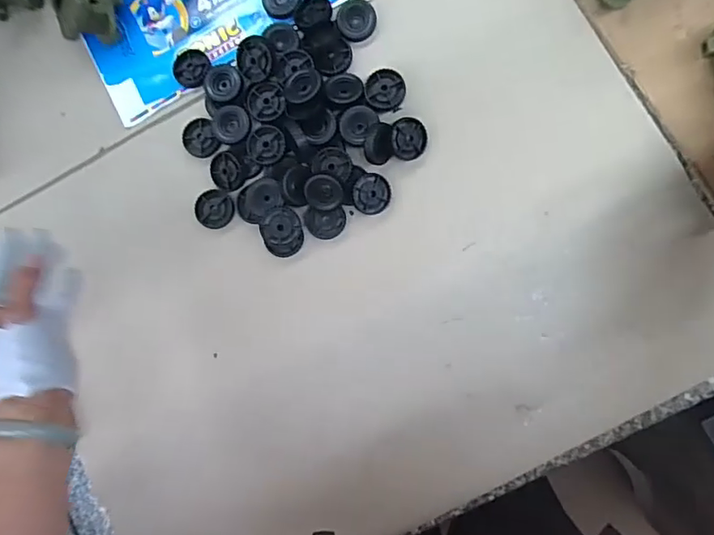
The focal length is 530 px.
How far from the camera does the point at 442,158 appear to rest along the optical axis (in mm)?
579

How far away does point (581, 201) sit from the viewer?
55.7 centimetres

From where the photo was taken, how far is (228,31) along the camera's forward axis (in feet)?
2.057

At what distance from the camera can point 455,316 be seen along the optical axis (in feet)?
1.906

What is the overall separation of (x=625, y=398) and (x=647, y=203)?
20.1cm

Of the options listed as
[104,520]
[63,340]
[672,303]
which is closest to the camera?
[63,340]

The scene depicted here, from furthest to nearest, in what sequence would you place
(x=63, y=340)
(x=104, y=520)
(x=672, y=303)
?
(x=104, y=520), (x=672, y=303), (x=63, y=340)

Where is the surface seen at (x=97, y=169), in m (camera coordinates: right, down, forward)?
(-0.292, -0.111, 0.593)

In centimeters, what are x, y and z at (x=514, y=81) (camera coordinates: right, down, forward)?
(16.9, -20.1, 57.8)

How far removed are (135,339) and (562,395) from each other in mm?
471

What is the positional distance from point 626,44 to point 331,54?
1.032ft

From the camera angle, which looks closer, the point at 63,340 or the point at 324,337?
the point at 63,340

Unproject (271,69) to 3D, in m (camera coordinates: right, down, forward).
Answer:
(-0.096, -0.221, 0.592)

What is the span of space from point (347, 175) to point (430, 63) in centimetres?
15.6

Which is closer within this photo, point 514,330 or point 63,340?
point 63,340

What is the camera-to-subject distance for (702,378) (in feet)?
1.788

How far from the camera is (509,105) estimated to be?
1.893 ft

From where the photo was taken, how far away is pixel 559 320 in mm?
563

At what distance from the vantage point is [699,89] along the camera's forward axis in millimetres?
555

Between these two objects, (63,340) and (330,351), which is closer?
(63,340)

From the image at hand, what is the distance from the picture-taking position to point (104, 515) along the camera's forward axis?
0.610m

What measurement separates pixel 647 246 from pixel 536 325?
136mm

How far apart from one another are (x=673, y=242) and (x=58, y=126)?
884 millimetres
